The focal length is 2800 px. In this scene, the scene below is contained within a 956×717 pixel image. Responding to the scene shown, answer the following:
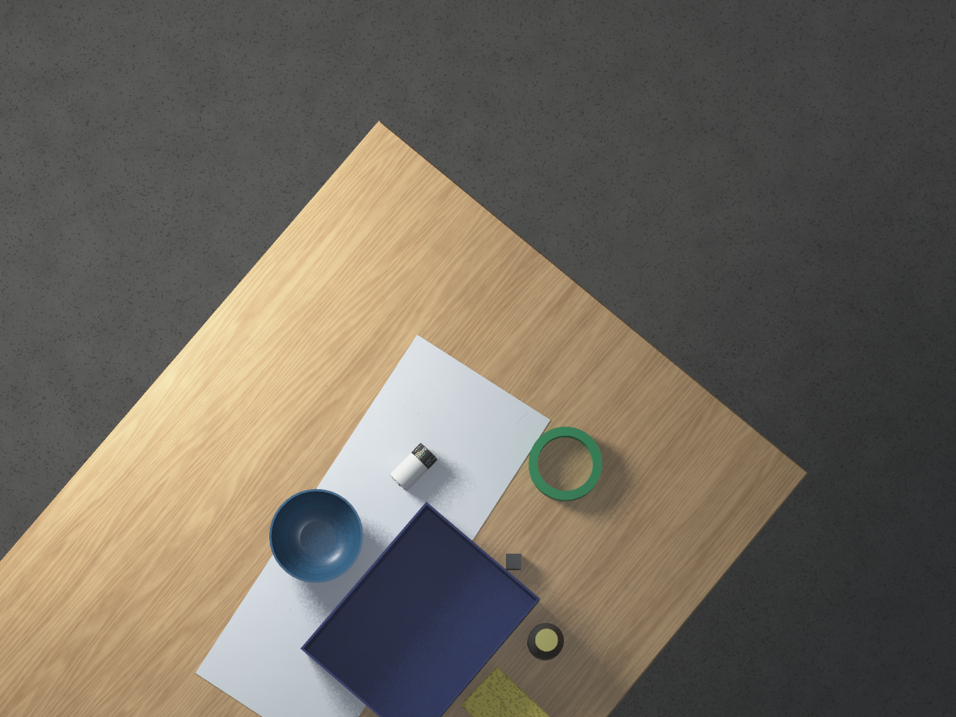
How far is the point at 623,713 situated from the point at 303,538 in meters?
1.091

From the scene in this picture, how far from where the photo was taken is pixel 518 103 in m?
4.884

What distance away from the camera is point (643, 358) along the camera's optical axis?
12.683ft

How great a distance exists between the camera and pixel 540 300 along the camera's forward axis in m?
3.877

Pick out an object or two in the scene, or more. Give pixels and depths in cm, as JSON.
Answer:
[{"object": "battery", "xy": [413, 467], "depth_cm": 381.1}]

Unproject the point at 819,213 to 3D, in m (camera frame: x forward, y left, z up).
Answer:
(4.857, -0.593, 0.253)

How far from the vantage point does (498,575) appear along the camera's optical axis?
150.41 inches

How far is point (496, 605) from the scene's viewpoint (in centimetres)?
381.5

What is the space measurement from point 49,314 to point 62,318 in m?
0.023

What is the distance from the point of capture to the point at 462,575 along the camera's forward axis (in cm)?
382.1

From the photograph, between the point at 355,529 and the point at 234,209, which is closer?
the point at 355,529

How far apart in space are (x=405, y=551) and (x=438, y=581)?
0.198 feet

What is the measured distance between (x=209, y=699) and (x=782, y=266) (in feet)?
4.945

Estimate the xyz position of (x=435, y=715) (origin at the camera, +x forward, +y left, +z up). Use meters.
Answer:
(3.794, 0.058, -0.484)

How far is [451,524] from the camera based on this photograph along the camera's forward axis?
3.758 meters

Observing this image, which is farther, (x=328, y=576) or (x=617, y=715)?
(x=617, y=715)

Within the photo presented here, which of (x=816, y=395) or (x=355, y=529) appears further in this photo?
(x=816, y=395)

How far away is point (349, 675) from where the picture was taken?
380.2cm
